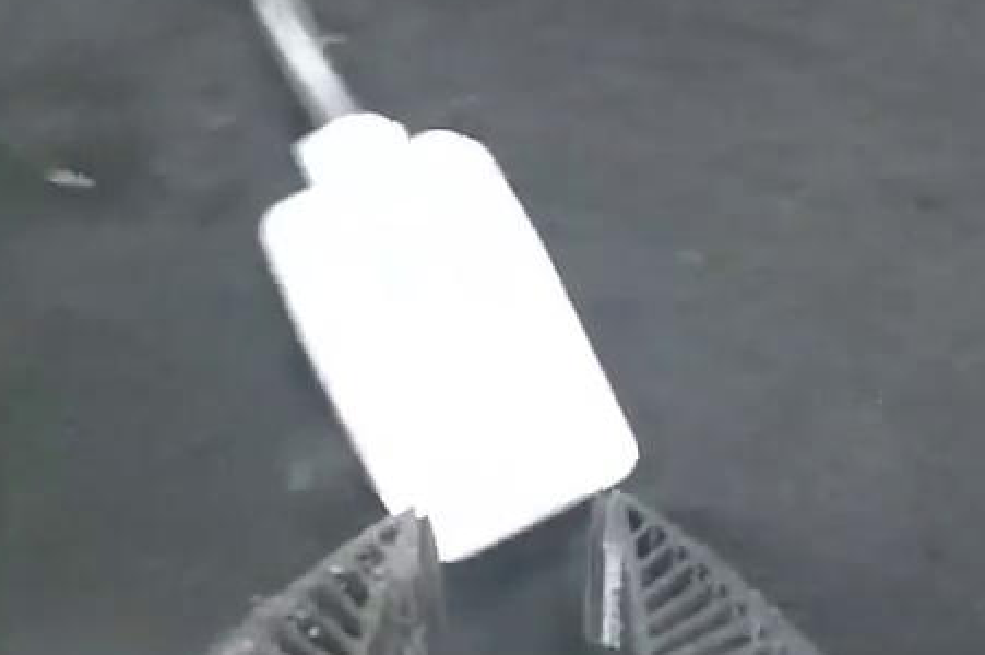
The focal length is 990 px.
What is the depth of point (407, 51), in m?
0.140
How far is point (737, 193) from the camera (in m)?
0.143
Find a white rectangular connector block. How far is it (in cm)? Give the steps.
Position in the image: (433, 315)
Endpoints: (336, 121), (536, 521)
Size in the image = sqrt((536 - 336)^2 + (521 - 121)^2) = 447 px
True size ≈ 6.2 cm
Distance = focal length * true size / size in the image = 990 * 6.2 / 447 = 13.7 cm
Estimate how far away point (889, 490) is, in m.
0.146
